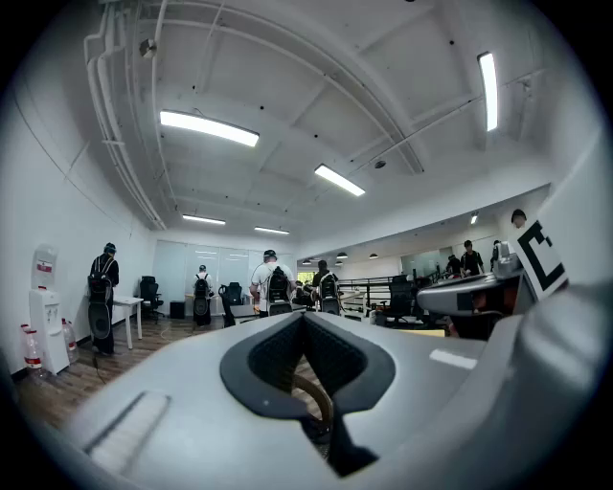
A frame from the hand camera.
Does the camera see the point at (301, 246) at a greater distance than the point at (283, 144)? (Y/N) Y
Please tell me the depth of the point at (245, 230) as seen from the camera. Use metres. Maybe 5.61 m.
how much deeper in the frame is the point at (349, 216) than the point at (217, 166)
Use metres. by 1.61 m
